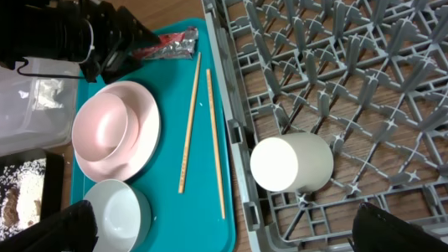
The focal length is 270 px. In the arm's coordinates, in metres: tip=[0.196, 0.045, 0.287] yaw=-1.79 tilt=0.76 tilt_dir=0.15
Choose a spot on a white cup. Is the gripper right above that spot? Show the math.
White cup: pixel (290, 163)
Spot straight below the gripper: (294, 198)
Error right in the picture ≈ 0.007 m
Error up in the picture ≈ 0.035 m
Picture right, in the arm's axes = (cos(yaw), sin(yaw)) = (cos(-1.79), sin(-1.79)) = (-0.217, -0.976)
Picture up, in the arm's axes = (-sin(yaw), cos(yaw)) = (0.976, -0.217)
Move = error right × picture right + error up × picture up = 0.007 × (-0.217, -0.976) + 0.035 × (0.976, -0.217) = (0.033, -0.014) m
Target = tip + move = (0.196, 0.045) + (0.033, -0.014) = (0.229, 0.031) m
Length of the move = √(0.033² + (-0.014)²) = 0.036 m
Lined up (within 0.02 m)? 0.036 ≥ 0.02, so no
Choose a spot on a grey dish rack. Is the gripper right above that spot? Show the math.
Grey dish rack: pixel (352, 48)
Spot straight below the gripper: (294, 198)
Error right in the picture ≈ 0.082 m
Error up in the picture ≈ 0.169 m
Picture right, in the arm's axes = (cos(yaw), sin(yaw)) = (cos(-1.79), sin(-1.79)) = (-0.217, -0.976)
Picture up, in the arm's axes = (-sin(yaw), cos(yaw)) = (0.976, -0.217)
Move = error right × picture right + error up × picture up = 0.082 × (-0.217, -0.976) + 0.169 × (0.976, -0.217) = (0.147, -0.117) m
Target = tip + move = (0.196, 0.045) + (0.147, -0.117) = (0.343, -0.072) m
Length of the move = √(0.147² + (-0.117)²) = 0.188 m
Lined up (within 0.02 m)? 0.188 ≥ 0.02, so no
